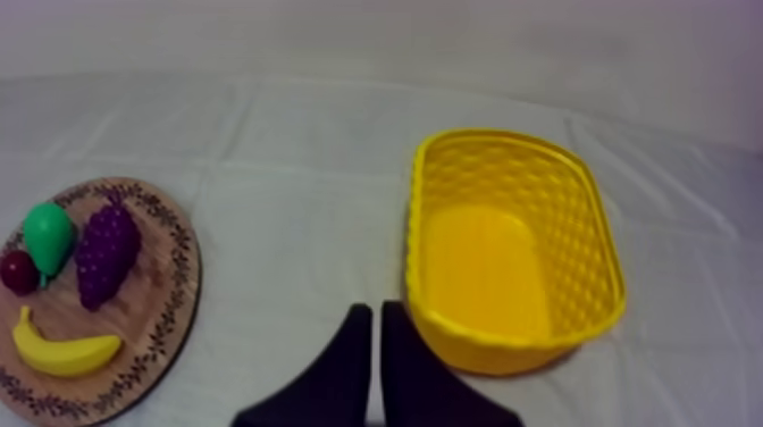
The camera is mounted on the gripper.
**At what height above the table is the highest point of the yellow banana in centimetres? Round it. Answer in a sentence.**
Measured up from the table, the highest point of the yellow banana is at 3 centimetres.

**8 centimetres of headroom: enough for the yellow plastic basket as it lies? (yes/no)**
No

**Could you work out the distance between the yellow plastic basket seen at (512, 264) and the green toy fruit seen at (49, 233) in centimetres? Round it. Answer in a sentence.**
A string stretched from the yellow plastic basket seen at (512, 264) to the green toy fruit seen at (49, 233) would measure 51 centimetres.

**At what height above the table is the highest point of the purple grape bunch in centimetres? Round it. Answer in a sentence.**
The top of the purple grape bunch is 5 centimetres above the table.

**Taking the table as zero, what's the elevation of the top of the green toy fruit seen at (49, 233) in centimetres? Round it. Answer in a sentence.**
The top of the green toy fruit seen at (49, 233) is 5 centimetres above the table.

